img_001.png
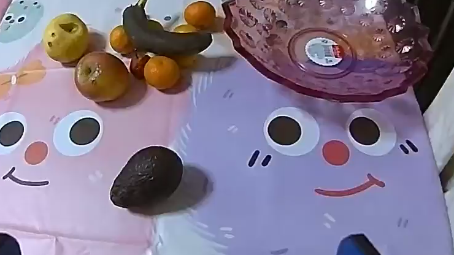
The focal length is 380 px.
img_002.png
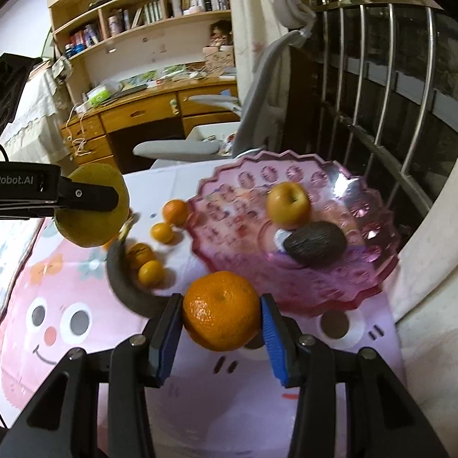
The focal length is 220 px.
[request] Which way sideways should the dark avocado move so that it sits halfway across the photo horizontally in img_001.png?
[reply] right
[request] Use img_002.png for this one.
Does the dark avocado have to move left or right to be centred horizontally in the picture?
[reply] left
